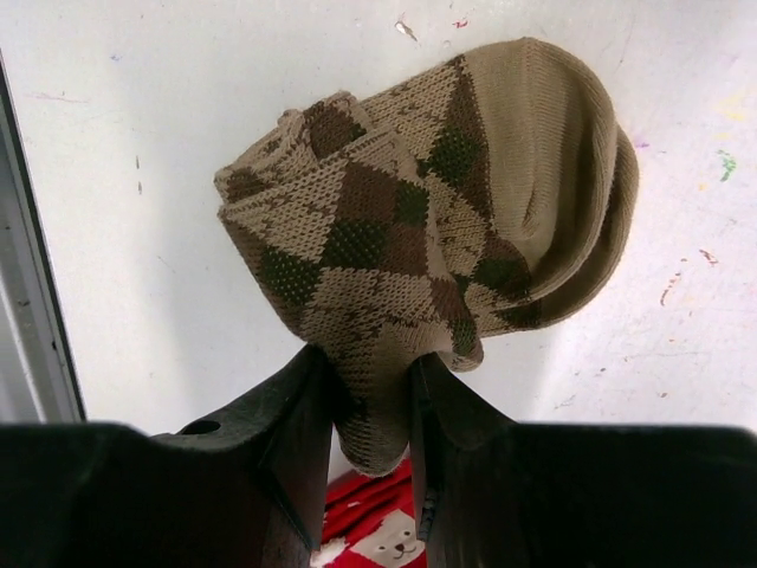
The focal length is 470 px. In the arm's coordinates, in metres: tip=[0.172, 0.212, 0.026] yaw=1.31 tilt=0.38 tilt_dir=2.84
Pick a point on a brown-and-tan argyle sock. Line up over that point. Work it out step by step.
Brown-and-tan argyle sock: at (445, 212)
Where the gripper would land: (371, 339)
Error right in the picture ~ 0.022 m
Error up in the picture ~ 0.043 m
Picture right, in the arm's axes = (cos(yaw), sin(yaw)) = (cos(1.31), sin(1.31)) = (0.258, 0.966)
Picture up, in the arm's axes = (-sin(yaw), cos(yaw)) = (-0.966, 0.258)
Move = error right * picture right + error up * picture up = 0.022 * (0.258, 0.966) + 0.043 * (-0.966, 0.258) = (-0.036, 0.032) m
Goal = tip + move = (0.172, 0.212) + (-0.036, 0.032) = (0.136, 0.244) m
Length of the move = sqrt((-0.036)**2 + 0.032**2) = 0.048 m
Lined up to begin with (within 0.02 m)? 0.048 >= 0.02, so no
